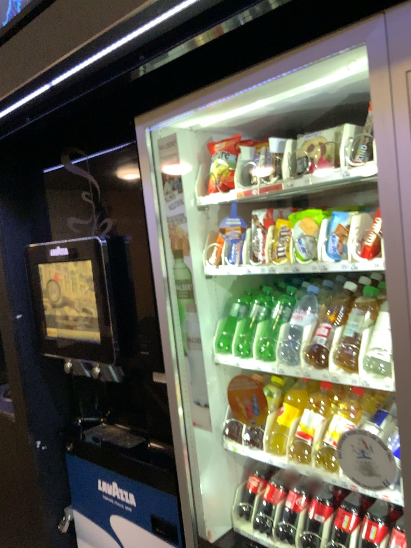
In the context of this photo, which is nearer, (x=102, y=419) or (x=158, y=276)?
(x=158, y=276)

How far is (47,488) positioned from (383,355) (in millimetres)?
1469

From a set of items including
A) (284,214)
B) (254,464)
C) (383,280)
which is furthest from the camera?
(254,464)

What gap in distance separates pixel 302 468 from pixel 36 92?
1.18 metres

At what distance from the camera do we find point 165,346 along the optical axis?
134 centimetres

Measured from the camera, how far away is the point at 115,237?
1.45 m

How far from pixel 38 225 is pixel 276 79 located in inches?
44.7

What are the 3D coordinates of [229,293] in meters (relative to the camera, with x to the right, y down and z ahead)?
(0.08, 0.08, 1.48)

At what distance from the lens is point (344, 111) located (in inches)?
52.2

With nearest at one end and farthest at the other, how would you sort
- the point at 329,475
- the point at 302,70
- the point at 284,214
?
the point at 302,70, the point at 329,475, the point at 284,214

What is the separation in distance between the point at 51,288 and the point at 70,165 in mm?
462

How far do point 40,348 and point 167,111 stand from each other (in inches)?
41.8

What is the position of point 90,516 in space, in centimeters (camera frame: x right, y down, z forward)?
(-44, 95, 176)

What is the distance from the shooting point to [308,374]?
1.19 m

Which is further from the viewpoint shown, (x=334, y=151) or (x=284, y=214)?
(x=284, y=214)

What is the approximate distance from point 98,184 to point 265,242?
600 millimetres

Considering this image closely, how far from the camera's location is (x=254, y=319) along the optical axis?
1.37 meters

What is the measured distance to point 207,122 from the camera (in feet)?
3.96

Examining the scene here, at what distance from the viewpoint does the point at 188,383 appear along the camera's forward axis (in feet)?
4.24

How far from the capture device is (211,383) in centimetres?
141

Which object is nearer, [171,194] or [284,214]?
[171,194]

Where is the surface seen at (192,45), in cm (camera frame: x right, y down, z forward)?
(-2, -45, 94)

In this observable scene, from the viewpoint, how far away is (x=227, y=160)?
4.42 ft
